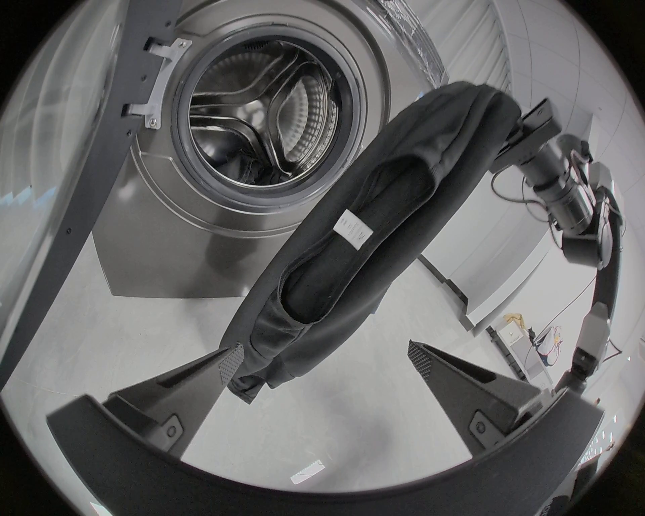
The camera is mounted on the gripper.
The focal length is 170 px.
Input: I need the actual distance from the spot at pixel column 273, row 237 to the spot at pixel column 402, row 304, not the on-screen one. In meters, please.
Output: About 0.933m
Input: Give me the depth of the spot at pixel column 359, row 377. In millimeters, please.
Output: About 481mm
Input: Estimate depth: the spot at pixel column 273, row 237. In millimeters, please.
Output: About 386mm
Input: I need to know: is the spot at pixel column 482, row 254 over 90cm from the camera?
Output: Yes
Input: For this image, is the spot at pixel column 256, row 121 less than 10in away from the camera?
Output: No
